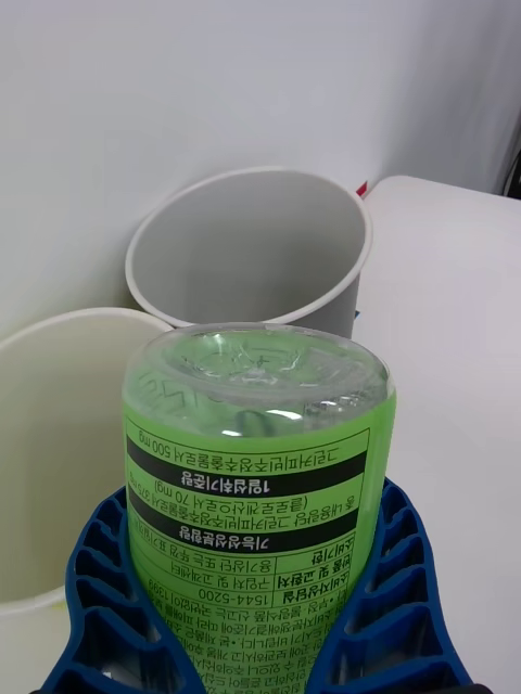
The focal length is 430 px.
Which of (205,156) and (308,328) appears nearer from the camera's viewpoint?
(308,328)

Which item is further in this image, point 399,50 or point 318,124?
point 399,50

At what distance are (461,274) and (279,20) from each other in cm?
39.2

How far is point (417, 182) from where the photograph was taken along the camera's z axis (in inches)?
29.65

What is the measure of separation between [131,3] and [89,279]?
0.21 meters

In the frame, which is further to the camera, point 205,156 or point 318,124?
point 318,124

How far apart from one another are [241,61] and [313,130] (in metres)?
0.16

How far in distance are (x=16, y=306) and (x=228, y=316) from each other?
23.2 centimetres

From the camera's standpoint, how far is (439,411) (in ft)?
1.57

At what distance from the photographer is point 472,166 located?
3.729 ft

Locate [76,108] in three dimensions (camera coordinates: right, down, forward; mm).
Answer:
(-135, -178, 313)

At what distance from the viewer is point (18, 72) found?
10.91 inches

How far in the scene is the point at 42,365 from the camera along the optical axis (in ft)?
1.15

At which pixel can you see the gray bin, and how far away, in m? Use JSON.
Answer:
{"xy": [244, 244], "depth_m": 0.465}

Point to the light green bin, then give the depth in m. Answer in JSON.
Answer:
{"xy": [50, 435], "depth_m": 0.387}

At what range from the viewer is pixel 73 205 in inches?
13.39

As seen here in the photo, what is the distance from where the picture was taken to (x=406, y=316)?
572mm

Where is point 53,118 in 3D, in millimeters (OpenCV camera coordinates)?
(-148, -166, 304)

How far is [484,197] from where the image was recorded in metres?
0.70

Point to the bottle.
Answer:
(258, 478)
